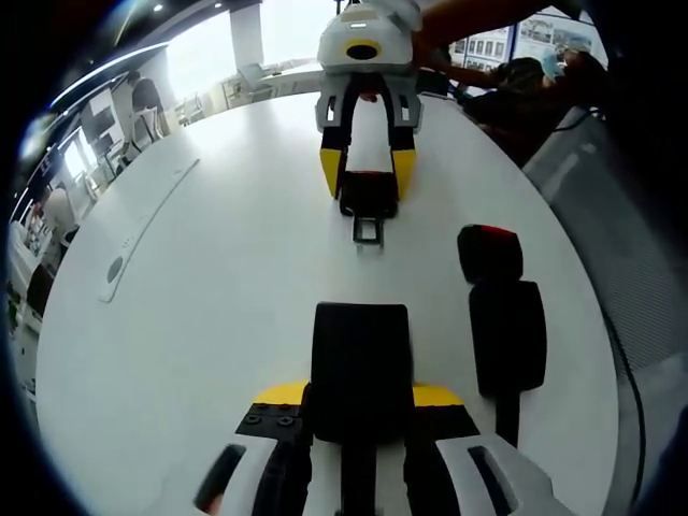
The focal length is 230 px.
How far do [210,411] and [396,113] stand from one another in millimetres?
278

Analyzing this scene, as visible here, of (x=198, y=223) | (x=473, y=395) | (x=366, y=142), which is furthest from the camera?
(x=366, y=142)

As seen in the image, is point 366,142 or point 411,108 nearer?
point 411,108

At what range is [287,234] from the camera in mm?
190

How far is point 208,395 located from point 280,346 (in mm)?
66

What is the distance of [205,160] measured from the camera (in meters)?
0.30

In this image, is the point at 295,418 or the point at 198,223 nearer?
the point at 295,418

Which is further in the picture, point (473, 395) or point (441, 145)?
point (441, 145)

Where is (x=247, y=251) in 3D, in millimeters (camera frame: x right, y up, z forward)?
(-93, 21, 182)

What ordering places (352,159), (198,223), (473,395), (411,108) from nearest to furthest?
1. (473,395)
2. (411,108)
3. (198,223)
4. (352,159)

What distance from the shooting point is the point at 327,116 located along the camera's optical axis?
17.2 cm

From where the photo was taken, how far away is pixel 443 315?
149 mm

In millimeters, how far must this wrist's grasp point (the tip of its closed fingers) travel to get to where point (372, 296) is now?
62

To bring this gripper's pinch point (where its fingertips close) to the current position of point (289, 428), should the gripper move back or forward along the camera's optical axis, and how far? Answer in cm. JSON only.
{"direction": "back", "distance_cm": 5.1}

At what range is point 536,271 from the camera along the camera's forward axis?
6.61 inches

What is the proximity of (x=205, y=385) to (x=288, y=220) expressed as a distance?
6.13 inches

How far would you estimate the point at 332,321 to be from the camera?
111 mm

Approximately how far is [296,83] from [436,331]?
2533 mm

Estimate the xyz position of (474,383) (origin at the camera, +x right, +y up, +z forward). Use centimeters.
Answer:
(7.8, -7.0, 12.1)

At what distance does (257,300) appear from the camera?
0.512ft

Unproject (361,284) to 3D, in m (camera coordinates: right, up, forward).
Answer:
(0.005, -0.007, 0.163)

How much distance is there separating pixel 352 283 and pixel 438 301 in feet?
0.21

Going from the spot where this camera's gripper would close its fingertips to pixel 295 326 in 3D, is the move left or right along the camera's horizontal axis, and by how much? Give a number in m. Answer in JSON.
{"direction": "left", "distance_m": 0.044}

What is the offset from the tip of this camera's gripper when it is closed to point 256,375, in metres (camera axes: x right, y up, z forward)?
(-0.067, -0.006, 0.011)

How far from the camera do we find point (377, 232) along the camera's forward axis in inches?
7.20

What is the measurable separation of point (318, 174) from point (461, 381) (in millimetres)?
244

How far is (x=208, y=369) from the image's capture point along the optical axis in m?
0.13
